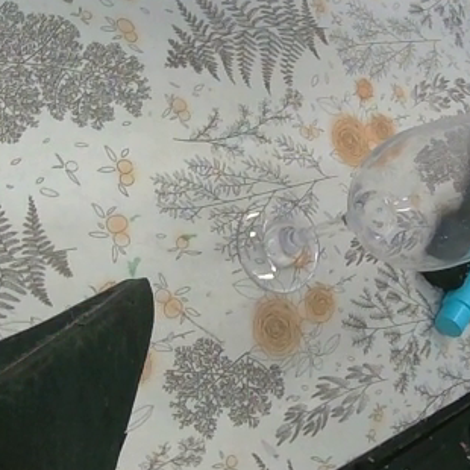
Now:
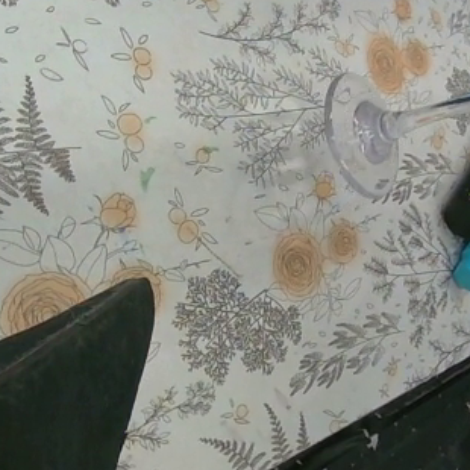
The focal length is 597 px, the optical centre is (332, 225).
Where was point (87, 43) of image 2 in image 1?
[77, 162]
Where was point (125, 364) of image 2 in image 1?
on the gripper
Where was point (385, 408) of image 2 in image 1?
[375, 452]
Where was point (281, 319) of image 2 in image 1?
[264, 377]
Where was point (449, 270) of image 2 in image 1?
[430, 319]
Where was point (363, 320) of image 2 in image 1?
[344, 372]
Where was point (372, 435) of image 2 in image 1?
out of view
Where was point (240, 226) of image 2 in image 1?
[220, 299]
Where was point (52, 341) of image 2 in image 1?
on the gripper
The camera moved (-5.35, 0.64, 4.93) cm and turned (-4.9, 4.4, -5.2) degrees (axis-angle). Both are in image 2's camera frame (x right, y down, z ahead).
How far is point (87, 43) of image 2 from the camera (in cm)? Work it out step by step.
In image 1: (77, 162)
Lens distortion: small
With the camera's turn undone = (77, 162) rotated by (4.9, -4.4, 5.2) degrees = (26, 80)
Shift in x = 26 - 87 = -61 px
Pixels from centre = 26 - 332 = -306 px
Depth = (focal length · move right - pixels from centre · move ahead) / shift = (597 · (-5.35) - (-306) · 4.93) / (-61) = (-3193.95 - (-1508.58)) / (-61) = -1685.37 / (-61) = 27.6 cm
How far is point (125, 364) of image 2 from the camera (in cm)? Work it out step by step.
In image 1: it moves with the camera, so can't triangulate
Estimated depth ≈ 13.1 cm
